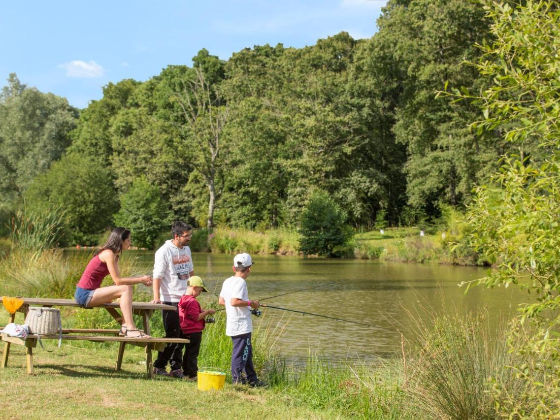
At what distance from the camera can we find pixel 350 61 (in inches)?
2009

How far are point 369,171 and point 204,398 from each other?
131 feet

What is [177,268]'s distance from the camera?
7135 millimetres

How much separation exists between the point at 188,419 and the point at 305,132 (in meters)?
38.9

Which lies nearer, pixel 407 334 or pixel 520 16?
pixel 520 16

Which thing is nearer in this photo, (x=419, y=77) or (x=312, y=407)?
(x=312, y=407)

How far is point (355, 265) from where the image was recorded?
29.4 meters

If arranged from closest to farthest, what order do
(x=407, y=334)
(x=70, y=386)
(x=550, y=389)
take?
(x=550, y=389) → (x=70, y=386) → (x=407, y=334)

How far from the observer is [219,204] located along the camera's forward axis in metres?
51.2

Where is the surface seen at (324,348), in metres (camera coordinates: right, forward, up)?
(0.70, 10.46, -2.19)

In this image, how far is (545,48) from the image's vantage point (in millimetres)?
4798

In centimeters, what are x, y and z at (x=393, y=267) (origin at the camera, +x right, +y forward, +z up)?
(491, 2850, -246)

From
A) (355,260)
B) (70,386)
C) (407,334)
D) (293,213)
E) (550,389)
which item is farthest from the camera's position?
(293,213)

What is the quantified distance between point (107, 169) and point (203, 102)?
1167cm

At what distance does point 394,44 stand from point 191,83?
25303 mm

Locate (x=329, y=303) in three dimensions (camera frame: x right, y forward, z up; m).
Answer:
(1.23, 16.51, -2.34)

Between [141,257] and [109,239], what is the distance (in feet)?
83.8

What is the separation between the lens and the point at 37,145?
2134 inches

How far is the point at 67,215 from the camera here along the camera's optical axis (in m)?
44.1

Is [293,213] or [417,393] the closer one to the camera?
[417,393]

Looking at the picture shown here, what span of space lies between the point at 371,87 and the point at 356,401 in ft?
125

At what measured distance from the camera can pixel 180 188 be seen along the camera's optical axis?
2212 inches

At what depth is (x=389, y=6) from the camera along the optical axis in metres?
46.6
